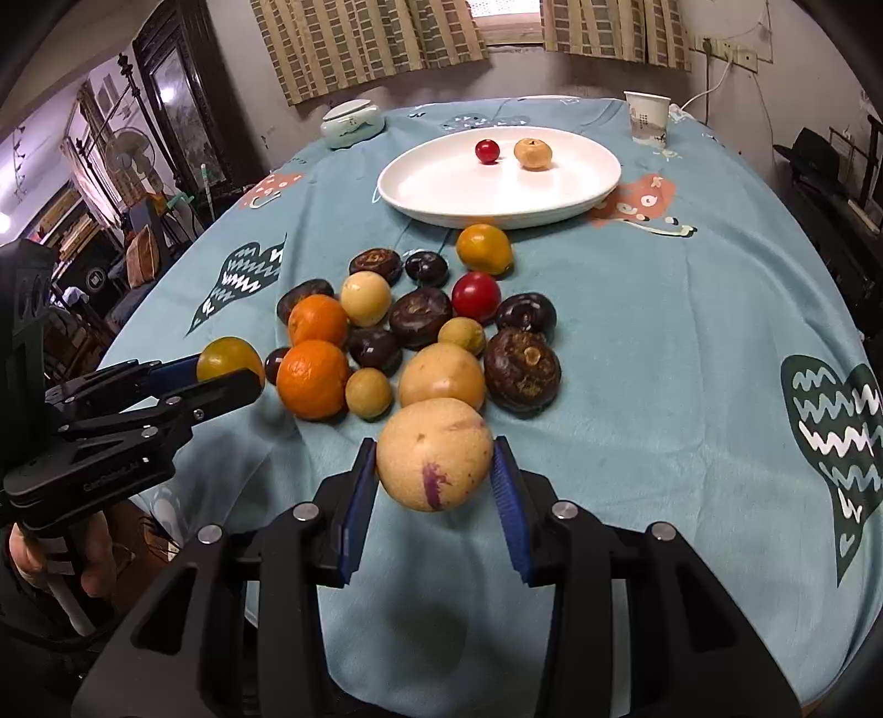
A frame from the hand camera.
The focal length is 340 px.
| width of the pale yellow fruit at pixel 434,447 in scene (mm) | 38 |
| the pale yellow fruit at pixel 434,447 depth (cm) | 9.9 |
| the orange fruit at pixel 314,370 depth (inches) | 6.9 |
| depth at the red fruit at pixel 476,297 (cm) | 20.4 |
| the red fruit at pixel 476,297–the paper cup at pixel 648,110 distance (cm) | 41.8 |
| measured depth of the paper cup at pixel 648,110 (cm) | 30.0 |
